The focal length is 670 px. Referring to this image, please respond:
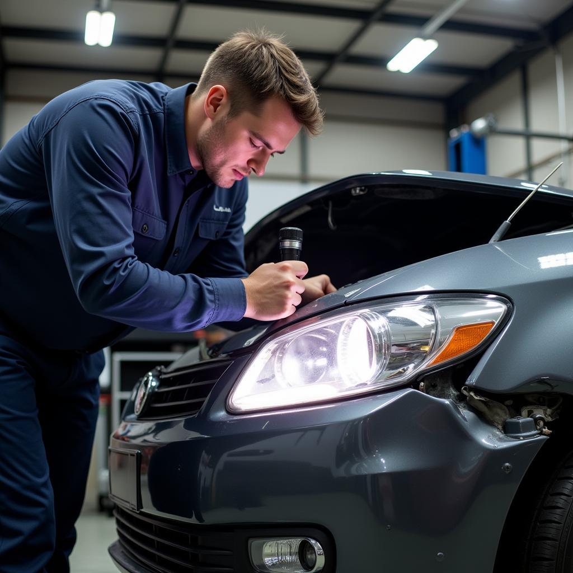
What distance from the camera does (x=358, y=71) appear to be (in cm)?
939

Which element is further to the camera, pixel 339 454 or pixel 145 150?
pixel 145 150

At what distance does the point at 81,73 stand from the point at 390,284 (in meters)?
8.93

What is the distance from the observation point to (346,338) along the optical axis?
107 centimetres

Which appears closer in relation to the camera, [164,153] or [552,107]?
[164,153]

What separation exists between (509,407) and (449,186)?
0.53 m

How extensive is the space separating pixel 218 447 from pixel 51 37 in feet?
26.9

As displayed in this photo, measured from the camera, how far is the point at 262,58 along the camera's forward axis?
4.50ft

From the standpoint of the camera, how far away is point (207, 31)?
812 cm

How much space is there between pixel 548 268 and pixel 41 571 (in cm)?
110

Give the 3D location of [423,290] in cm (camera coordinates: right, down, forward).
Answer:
(21, 1, 105)

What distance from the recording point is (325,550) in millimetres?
981

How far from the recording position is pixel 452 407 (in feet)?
3.13

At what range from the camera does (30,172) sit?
1348mm

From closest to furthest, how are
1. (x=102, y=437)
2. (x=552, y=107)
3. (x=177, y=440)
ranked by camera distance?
1. (x=177, y=440)
2. (x=102, y=437)
3. (x=552, y=107)

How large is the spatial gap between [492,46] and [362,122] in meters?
2.17

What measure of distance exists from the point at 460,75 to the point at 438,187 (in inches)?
350

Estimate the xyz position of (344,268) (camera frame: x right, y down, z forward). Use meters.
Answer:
(0.17, -0.05, 1.97)

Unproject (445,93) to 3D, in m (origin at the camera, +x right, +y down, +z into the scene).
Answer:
(2.43, -2.95, 10.23)

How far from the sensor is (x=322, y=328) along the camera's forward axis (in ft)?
3.68

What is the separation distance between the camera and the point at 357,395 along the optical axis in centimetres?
100

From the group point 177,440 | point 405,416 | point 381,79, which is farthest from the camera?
point 381,79

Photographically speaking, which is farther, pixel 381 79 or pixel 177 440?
pixel 381 79
